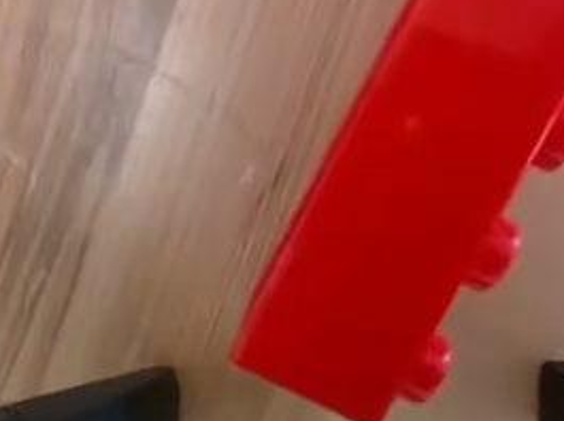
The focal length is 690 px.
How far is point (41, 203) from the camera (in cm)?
10.3
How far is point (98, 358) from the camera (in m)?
0.107
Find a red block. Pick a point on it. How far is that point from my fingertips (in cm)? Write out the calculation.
Where the fingertips would meet: pixel (360, 397), depth ≈ 11.0 cm
Red block: pixel (460, 143), depth ≈ 8.0 cm
Ahead = object depth - fingertip depth = 8.0 - 11.0 = -3.0 cm
Right of the fingertips ≈ 0.9 cm
Down from the fingertips ≈ -3.5 cm
Distance = sqrt(ahead^2 + right^2 + down^2) = sqrt((-3.0)^2 + 0.9^2 + (-3.5)^2) = 4.7 cm
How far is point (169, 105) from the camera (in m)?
0.101
